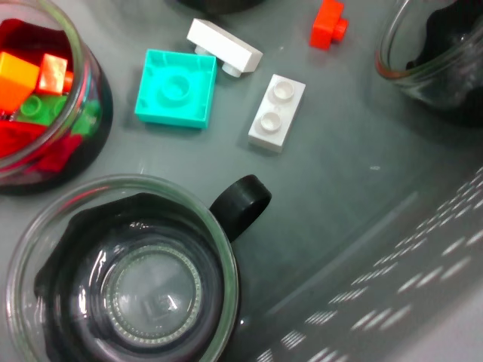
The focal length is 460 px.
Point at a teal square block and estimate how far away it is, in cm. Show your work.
Position in the image: (175, 88)
Edge pixels: (139, 84), (214, 93)
Apparent size = √((214 − 139)² + (93 − 84)²) = 76 px
Real size ≈ 3.3 cm
Depth = focal length × real size ÷ apparent size = 460 × 3.3 ÷ 76 = 20.0 cm
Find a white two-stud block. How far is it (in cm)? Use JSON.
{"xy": [277, 112], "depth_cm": 19.9}
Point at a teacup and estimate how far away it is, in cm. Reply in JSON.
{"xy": [124, 283], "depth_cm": 18.8}
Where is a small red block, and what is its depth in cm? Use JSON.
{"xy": [328, 21], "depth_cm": 20.5}
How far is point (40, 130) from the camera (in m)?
0.20
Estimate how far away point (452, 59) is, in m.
0.16
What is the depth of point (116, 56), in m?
0.22
